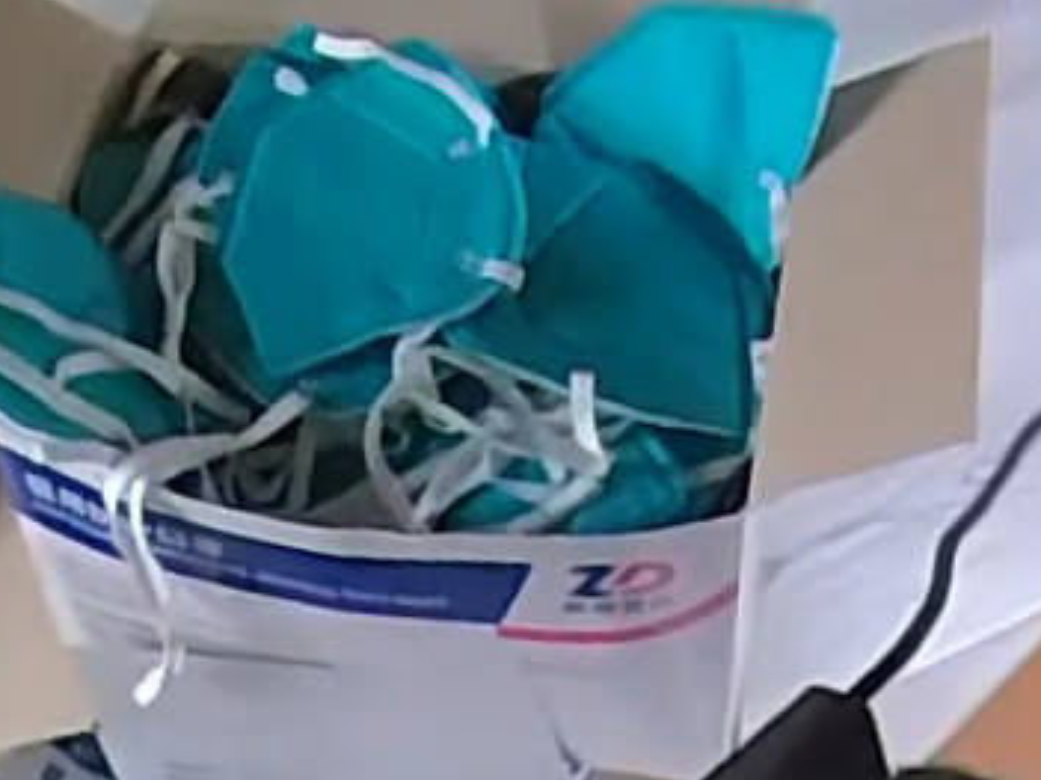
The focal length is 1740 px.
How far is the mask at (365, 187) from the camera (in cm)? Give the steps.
Edges: (300, 31), (300, 377)
Actual size: about 12.3 cm
Size in pixels = 377 - 31 = 346 px
Depth = focal length * actual size / size in pixels = 1740 * 12.3 / 346 = 61.9 cm
